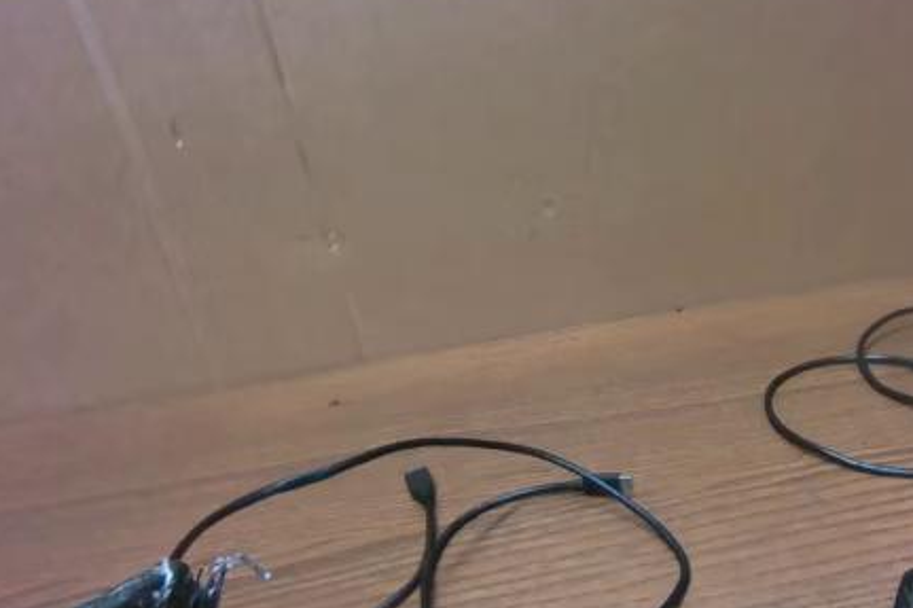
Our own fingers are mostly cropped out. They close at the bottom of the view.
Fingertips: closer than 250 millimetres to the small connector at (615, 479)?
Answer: no
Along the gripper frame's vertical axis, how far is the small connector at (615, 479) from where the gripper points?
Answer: 170 millimetres down
